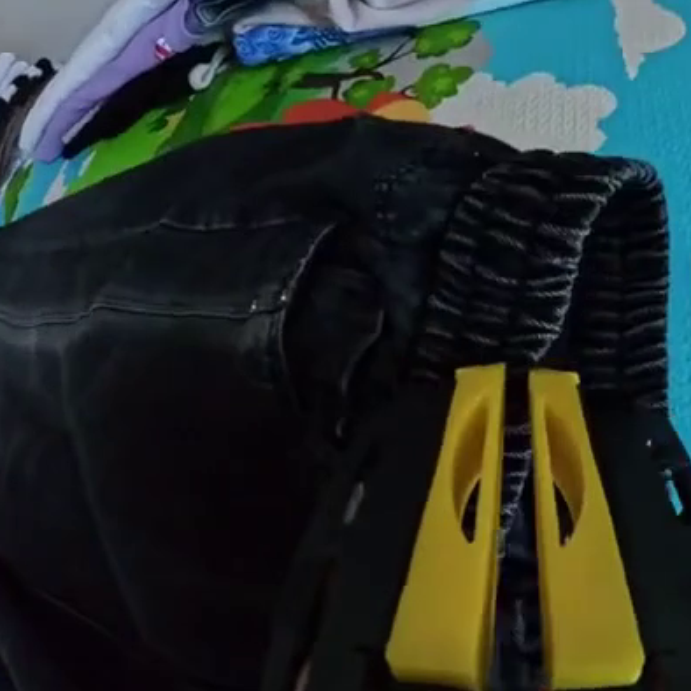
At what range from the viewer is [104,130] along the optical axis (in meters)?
0.601

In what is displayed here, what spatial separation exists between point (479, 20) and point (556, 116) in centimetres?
16.7

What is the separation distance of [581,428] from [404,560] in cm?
4.3

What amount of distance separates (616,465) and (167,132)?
58.6 cm

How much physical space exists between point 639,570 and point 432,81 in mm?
383

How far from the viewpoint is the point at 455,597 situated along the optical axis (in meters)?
0.064

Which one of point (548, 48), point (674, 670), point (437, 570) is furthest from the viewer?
point (548, 48)

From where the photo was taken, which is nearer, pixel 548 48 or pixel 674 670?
pixel 674 670

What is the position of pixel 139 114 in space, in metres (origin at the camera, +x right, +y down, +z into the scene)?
(-0.273, -0.279, 0.581)

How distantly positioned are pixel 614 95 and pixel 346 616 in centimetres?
32.9

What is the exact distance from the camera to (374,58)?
1.350ft

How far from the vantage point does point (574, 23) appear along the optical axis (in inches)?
12.33

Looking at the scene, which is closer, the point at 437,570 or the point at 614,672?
the point at 614,672

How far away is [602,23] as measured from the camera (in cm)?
29.9

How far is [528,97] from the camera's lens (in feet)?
0.979

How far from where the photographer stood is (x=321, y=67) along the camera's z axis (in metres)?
0.445

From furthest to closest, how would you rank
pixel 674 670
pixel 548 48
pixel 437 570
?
pixel 548 48
pixel 437 570
pixel 674 670

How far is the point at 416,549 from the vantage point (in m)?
0.073

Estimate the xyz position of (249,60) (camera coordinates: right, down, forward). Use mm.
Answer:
(-115, -287, 475)

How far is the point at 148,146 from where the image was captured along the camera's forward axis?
54.5cm

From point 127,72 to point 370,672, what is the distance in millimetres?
642

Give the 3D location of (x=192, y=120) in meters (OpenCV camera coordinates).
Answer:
(-0.180, -0.240, 0.519)
